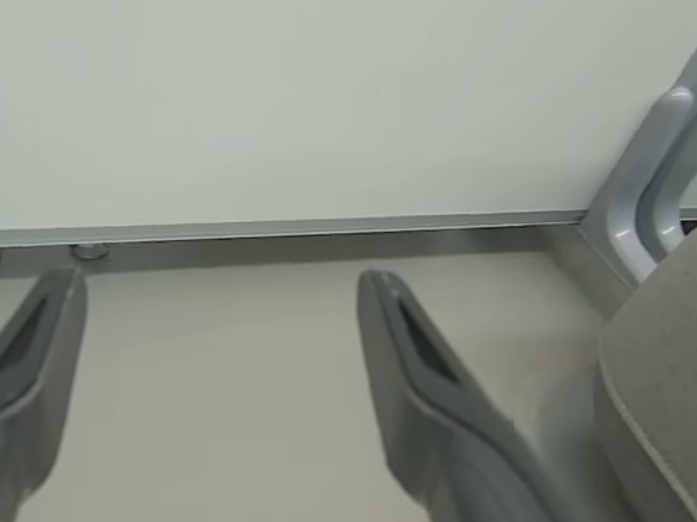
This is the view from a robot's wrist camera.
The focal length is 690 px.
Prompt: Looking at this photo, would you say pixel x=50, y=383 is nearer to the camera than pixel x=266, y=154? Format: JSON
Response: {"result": true}

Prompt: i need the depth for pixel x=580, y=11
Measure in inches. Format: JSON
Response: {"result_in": 24.4}

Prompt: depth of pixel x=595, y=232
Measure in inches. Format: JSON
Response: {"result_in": 32.1}

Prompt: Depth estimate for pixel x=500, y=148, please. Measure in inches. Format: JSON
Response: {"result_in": 27.7}

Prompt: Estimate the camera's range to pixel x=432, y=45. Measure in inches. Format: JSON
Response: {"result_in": 23.1}

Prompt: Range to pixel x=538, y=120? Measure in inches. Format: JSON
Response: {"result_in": 27.4}

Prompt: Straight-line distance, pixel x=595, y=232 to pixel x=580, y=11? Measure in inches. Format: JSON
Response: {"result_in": 10.8}

